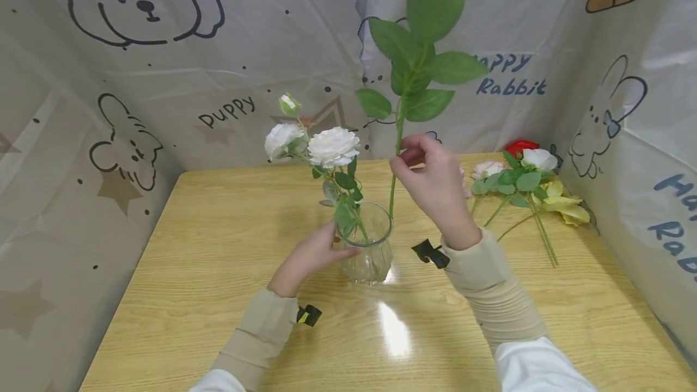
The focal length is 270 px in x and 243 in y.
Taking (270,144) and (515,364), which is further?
(270,144)

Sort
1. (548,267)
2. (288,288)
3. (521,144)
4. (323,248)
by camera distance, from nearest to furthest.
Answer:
(288,288) < (323,248) < (548,267) < (521,144)

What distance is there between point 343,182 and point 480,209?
0.385 metres

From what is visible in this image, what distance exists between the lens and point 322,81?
547 mm

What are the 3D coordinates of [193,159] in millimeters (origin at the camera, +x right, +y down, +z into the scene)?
(-433, -109, 729)

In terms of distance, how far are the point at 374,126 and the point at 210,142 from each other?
0.409m

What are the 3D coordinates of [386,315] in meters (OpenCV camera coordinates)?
(0.059, 0.245, 0.500)

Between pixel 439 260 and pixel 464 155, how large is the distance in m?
0.531

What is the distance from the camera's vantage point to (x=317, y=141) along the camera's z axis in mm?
369

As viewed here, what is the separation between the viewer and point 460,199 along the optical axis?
0.287 metres

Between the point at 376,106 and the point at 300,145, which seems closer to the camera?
the point at 376,106

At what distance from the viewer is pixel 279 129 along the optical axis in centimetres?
39.6

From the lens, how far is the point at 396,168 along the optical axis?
1.019 ft

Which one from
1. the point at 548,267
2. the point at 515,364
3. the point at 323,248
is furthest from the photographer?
the point at 548,267

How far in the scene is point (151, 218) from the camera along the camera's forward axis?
2.112ft

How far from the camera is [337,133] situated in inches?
14.48

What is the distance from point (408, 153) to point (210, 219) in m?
0.541

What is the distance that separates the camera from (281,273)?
14.70 inches

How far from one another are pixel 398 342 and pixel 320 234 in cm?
26.2

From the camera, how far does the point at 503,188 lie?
64.1cm

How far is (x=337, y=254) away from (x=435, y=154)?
8.89 inches

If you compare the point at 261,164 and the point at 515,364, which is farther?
the point at 261,164

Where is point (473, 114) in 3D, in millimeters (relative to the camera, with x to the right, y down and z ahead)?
(294, -226, 673)
